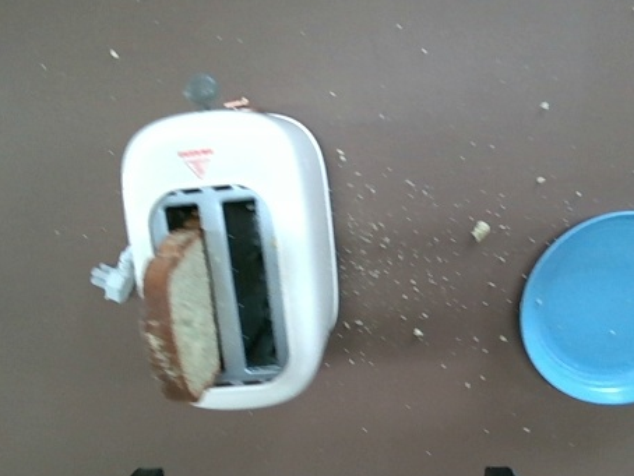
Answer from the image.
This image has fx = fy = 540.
[request] Depth of the point at <587, 131> from the viewer in cm?
[reply] Approx. 49.8 cm.
[request] does the slice exceed 78 cm in distance from the camera
[reply] No.
